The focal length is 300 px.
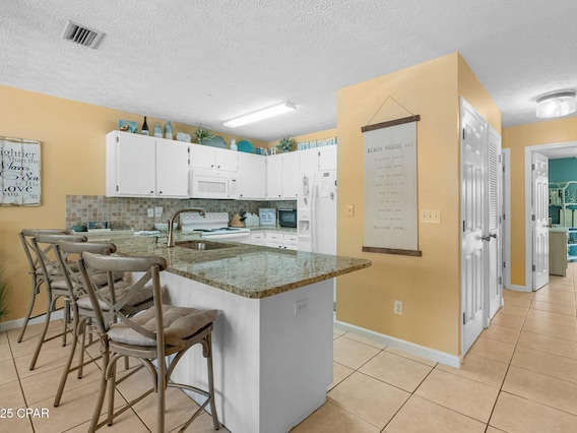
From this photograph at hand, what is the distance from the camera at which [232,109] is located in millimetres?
3774

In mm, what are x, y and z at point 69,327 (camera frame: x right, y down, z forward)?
(-2196, 1119, 3149)

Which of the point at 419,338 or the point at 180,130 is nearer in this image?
the point at 419,338

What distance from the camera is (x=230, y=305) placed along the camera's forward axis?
1635 mm

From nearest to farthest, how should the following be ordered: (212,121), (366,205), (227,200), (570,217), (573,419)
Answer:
1. (573,419)
2. (366,205)
3. (212,121)
4. (227,200)
5. (570,217)

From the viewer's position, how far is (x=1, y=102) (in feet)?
10.4

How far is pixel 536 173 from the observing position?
168 inches

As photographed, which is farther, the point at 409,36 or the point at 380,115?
the point at 380,115

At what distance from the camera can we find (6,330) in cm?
316

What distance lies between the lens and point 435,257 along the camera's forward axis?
2.41m

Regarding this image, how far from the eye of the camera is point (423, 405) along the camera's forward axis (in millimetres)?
1866

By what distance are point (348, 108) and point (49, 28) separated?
241 cm

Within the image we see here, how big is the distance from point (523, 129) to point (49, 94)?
6.01 m

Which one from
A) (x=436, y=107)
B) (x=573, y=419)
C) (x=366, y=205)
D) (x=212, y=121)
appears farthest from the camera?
(x=212, y=121)

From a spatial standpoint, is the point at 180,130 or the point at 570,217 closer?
the point at 180,130

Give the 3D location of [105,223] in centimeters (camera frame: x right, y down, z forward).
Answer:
(-221, 8, 378)

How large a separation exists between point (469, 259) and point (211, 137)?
3721mm

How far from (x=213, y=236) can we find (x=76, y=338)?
95.6 inches

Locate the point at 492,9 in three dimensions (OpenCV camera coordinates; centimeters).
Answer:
(127, -129, 184)

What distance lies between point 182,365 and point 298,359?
87 centimetres

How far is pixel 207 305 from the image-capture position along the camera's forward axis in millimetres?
1779

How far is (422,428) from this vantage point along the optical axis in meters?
1.67

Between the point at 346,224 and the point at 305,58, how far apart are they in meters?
1.54
